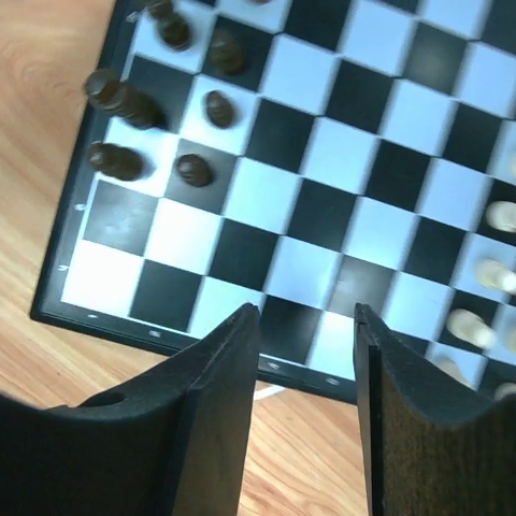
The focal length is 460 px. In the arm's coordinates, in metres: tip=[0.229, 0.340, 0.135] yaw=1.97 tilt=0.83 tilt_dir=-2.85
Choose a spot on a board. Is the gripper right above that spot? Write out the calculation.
Board: pixel (333, 223)
Going straight down, the gripper lands at: (292, 285)
Error right in the picture ≈ 0.021 m
Error up in the picture ≈ 0.032 m
Picture right, in the arm's axes = (cos(yaw), sin(yaw)) = (cos(1.97), sin(1.97)) = (-0.389, 0.921)
Picture up, in the arm's axes = (-sin(yaw), cos(yaw)) = (-0.921, -0.389)
Move = error right × picture right + error up × picture up = 0.021 × (-0.389, 0.921) + 0.032 × (-0.921, -0.389) = (-0.038, 0.007) m
Goal = tip + move = (0.229, 0.340) + (-0.038, 0.007) = (0.191, 0.347) m
Length of the move = √((-0.038)² + 0.007²) = 0.039 m
Lined up (within 0.02 m)? 0.039 ≥ 0.02, so no
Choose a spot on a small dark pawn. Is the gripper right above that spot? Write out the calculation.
Small dark pawn: pixel (194, 171)
Going straight down, the gripper lands at: (292, 285)
Error right in the picture ≈ -0.047 m
Error up in the picture ≈ 0.056 m
Picture right, in the arm's axes = (cos(yaw), sin(yaw)) = (cos(1.97), sin(1.97)) = (-0.389, 0.921)
Picture up, in the arm's axes = (-sin(yaw), cos(yaw)) = (-0.921, -0.389)
Move = error right × picture right + error up × picture up = -0.047 × (-0.389, 0.921) + 0.056 × (-0.921, -0.389) = (-0.033, -0.065) m
Goal = tip + move = (0.229, 0.340) + (-0.033, -0.065) = (0.196, 0.275) m
Length of the move = √((-0.033)² + (-0.065)²) = 0.073 m
Lined up (within 0.02 m)? 0.073 ≥ 0.02, so no
